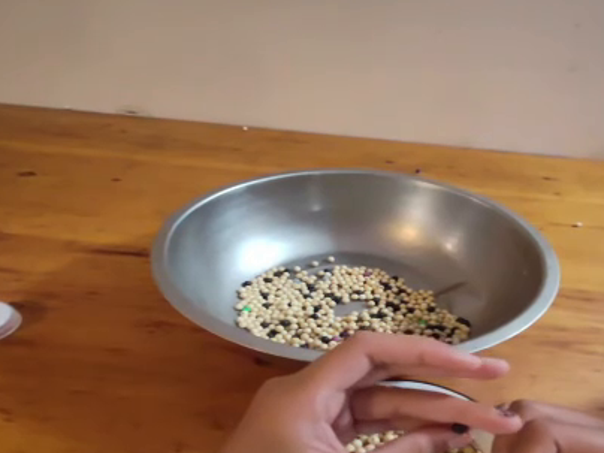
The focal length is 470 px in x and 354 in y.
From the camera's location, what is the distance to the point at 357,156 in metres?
0.62

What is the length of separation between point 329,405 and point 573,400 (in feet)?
0.67

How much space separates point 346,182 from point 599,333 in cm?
24.1

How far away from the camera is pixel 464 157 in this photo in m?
0.62

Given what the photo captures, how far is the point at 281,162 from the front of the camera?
596 millimetres

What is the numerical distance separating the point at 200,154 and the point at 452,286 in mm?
382

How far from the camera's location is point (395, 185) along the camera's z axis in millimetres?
336

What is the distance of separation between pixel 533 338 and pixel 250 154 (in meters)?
0.43

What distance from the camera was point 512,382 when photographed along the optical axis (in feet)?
0.91

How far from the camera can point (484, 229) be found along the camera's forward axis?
0.32m

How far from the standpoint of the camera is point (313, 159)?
605mm

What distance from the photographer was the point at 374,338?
0.16 m

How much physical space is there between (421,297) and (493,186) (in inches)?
10.46

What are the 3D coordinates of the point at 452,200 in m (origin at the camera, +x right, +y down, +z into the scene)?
(0.106, -0.024, 0.326)

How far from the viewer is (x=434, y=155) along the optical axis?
627 mm

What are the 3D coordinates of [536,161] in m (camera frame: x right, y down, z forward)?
(0.311, -0.113, 0.611)

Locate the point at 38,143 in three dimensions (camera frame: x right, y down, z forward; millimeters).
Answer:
(-298, -121, 603)
